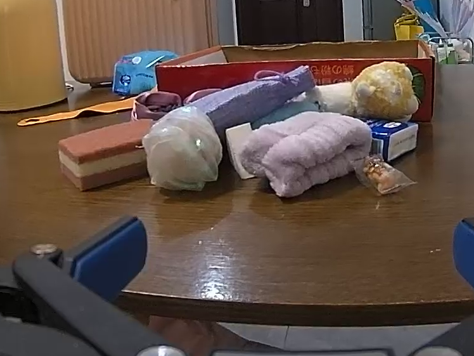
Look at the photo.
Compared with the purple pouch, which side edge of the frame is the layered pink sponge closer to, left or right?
Left

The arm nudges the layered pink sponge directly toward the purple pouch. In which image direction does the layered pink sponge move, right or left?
Right

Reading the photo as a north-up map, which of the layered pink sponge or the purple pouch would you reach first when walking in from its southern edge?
The layered pink sponge

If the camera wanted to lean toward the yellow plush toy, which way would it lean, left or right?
Right

